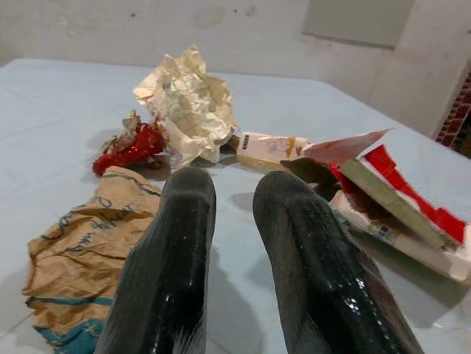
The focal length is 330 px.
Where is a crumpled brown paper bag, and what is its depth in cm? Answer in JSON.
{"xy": [83, 251], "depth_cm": 17.4}
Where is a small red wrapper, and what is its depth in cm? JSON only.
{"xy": [131, 149], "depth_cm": 30.8}
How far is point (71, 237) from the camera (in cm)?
18.2
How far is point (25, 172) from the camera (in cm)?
30.6
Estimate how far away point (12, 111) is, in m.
0.436
